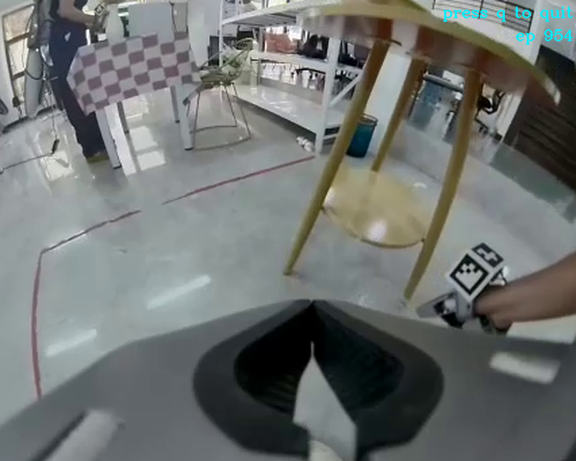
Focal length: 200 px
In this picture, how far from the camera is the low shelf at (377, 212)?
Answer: 54.4 cm
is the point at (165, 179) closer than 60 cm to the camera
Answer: no
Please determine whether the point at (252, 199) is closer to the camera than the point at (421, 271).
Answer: no
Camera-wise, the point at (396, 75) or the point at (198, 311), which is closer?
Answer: the point at (198, 311)
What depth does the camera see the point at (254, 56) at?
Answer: 146.4 cm
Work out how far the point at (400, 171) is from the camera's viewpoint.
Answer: 133.2 cm
